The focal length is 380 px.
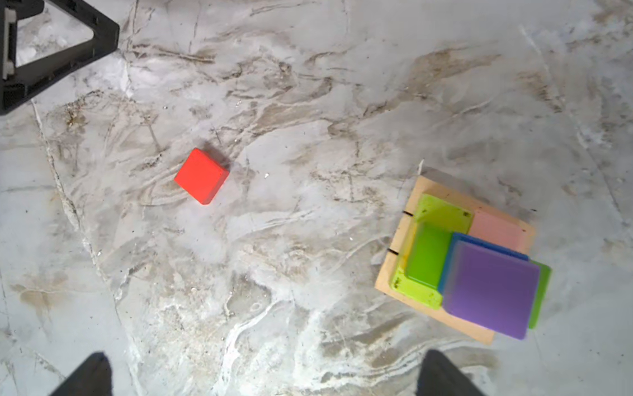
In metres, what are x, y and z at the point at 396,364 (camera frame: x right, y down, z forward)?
(0.052, 0.104, 0.277)

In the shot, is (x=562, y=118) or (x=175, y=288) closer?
(x=562, y=118)

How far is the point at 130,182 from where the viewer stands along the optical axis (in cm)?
29.8

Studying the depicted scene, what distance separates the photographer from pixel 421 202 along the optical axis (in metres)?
0.250

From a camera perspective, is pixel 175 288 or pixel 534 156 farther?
pixel 175 288

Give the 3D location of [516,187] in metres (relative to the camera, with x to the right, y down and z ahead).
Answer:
(0.131, -0.008, 0.273)

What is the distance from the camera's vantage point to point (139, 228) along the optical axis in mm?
296

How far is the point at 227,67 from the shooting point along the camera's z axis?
0.958 feet

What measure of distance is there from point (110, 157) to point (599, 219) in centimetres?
35.7

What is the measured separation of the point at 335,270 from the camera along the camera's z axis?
282mm

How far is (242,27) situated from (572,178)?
25.4 cm

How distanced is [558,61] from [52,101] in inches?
15.85

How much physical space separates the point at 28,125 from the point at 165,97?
13.7 centimetres

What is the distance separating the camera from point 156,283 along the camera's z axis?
29.4 centimetres

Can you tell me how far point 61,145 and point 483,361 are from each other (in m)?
0.361

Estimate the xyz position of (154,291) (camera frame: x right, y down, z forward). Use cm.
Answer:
(-13.0, 6.9, 29.4)

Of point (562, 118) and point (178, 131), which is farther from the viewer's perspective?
point (178, 131)

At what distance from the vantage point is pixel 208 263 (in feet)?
0.952

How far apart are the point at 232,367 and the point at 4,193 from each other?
0.250 metres

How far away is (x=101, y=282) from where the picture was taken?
298 mm

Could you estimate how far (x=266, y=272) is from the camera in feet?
0.939
